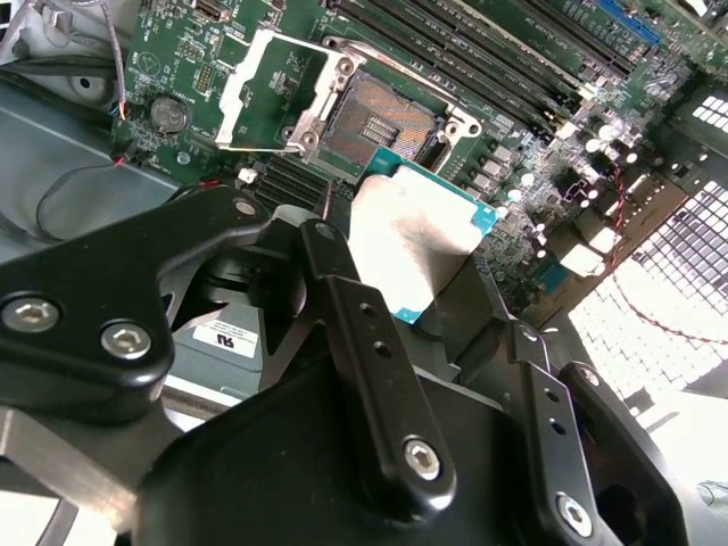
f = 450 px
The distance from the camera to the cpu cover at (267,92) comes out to 0.255 metres.
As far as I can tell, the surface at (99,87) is 0.269 metres from the camera.
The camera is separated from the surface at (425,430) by 0.068 metres.
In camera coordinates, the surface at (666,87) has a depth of 0.249 metres.
